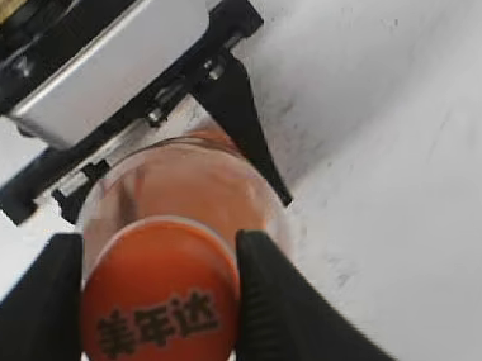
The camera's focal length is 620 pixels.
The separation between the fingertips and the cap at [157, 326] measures 22 mm.
